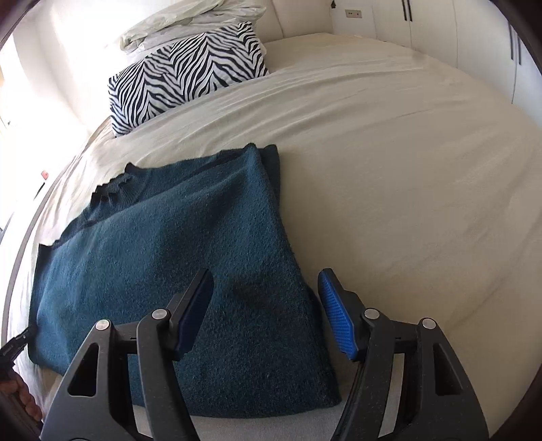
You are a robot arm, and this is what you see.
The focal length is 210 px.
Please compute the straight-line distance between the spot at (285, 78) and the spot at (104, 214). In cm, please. ~45.3 cm
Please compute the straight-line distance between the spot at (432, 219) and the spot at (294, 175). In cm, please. ~13.0 cm
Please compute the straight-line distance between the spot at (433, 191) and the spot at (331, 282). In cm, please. ~13.2 cm
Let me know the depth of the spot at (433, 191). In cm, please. ~13.9 cm
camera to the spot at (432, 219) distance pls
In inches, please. ~4.9 in
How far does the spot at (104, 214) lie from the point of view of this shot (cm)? ~25.0 cm
